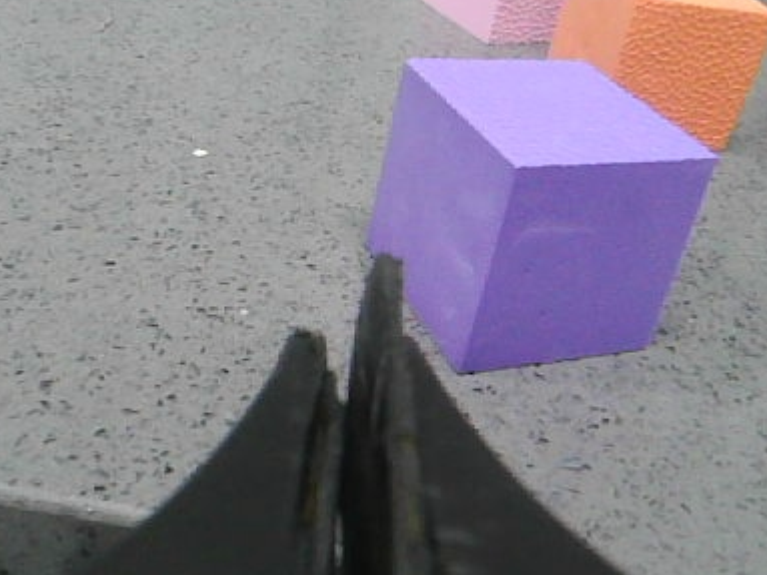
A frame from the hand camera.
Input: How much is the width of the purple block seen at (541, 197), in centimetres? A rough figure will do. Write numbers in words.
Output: eight centimetres
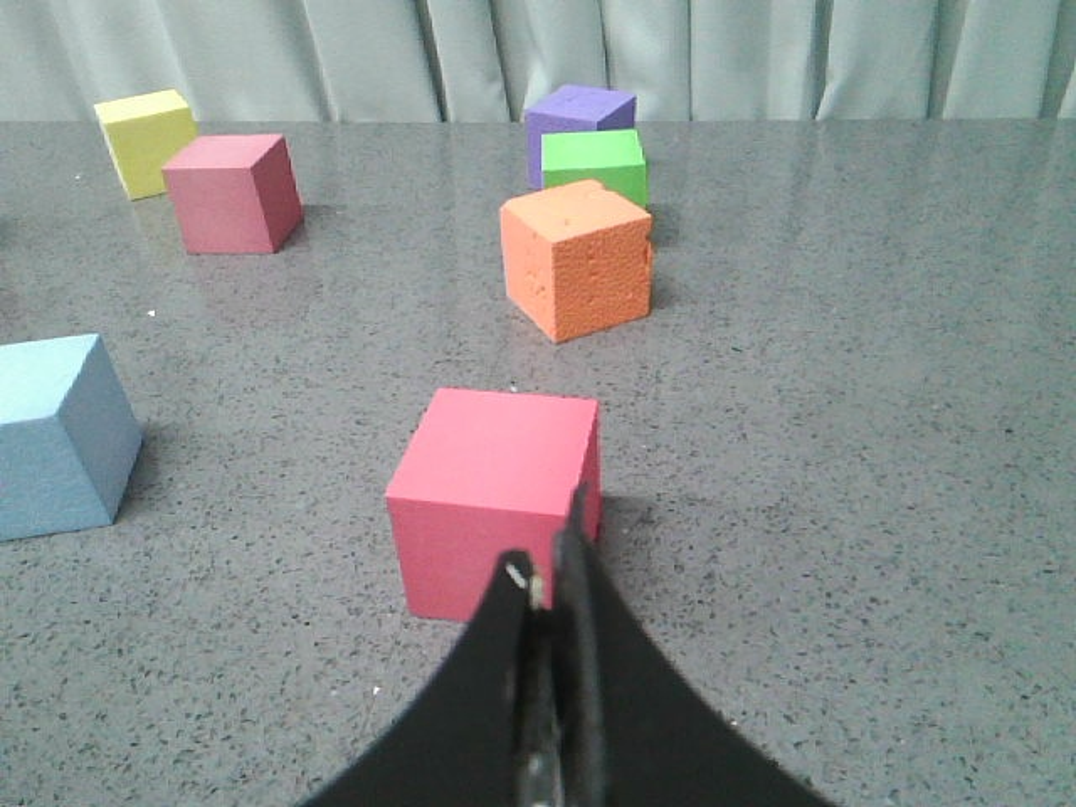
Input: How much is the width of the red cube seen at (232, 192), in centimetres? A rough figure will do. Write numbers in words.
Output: eight centimetres
